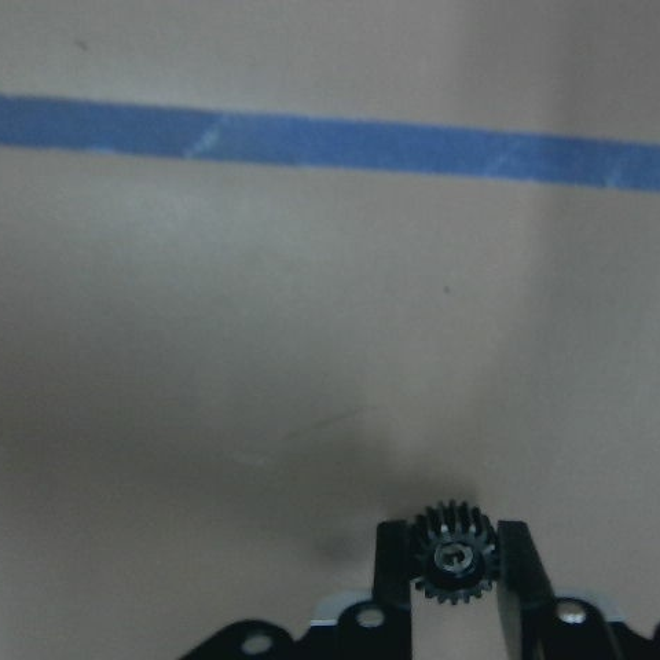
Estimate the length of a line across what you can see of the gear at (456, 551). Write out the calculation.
Actual span: about 1.9 cm
Endpoints: (414, 555), (496, 548)
Apparent span = sqrt((496 - 414)^2 + (555 - 548)^2) = 82 px
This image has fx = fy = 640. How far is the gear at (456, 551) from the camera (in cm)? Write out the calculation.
Distance from the camera = focal length * actual span / apparent span = 640 * 1.9 / 82 = 14.8 cm
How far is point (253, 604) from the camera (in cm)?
16.5
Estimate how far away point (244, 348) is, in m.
0.147
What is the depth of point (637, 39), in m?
0.134
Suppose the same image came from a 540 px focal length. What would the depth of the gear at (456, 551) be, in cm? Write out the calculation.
Distance from the camera = focal length * actual span / apparent span = 540 * 1.9 / 82 = 12.5 cm
